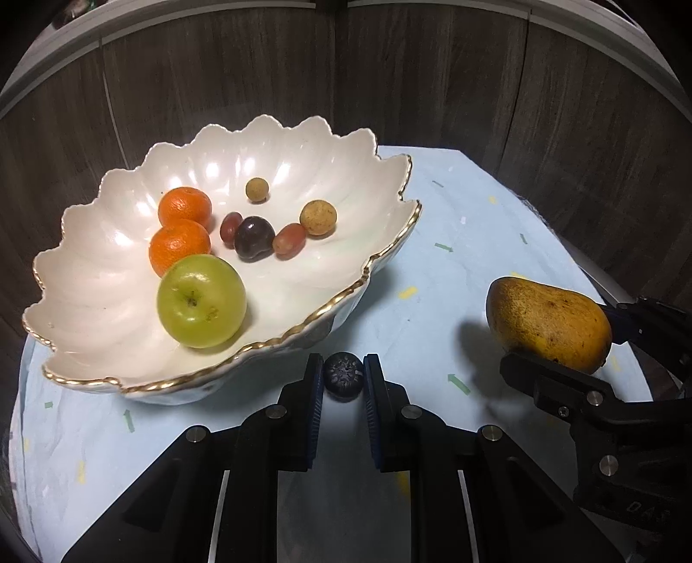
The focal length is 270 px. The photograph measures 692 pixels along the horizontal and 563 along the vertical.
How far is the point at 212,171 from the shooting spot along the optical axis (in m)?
0.229

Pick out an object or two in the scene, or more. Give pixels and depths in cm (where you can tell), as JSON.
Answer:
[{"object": "green apple", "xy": [200, 300], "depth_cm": 10.7}, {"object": "dark plum", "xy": [254, 237], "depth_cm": 16.5}, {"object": "scalloped white bowl", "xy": [87, 303]}]

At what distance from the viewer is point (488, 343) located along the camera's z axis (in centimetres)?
14.4

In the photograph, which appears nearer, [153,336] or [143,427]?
[143,427]

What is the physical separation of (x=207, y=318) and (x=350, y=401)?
0.079m

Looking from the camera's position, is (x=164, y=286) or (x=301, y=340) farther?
(x=164, y=286)

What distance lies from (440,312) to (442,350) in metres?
0.027

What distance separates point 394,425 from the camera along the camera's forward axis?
7.5 cm

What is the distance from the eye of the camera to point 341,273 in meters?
0.149

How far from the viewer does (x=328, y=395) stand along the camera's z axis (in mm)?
127

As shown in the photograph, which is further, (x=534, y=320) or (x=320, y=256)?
(x=320, y=256)

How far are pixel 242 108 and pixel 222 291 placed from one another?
17.11 inches

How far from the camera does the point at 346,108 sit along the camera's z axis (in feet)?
1.545

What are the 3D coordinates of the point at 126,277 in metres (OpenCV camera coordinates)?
(-0.174, -0.014, 0.162)

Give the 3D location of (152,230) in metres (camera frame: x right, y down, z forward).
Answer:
(-0.178, -0.060, 0.198)

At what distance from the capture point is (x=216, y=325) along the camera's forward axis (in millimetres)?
111

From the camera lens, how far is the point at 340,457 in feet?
0.351

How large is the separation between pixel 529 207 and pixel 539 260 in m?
0.115
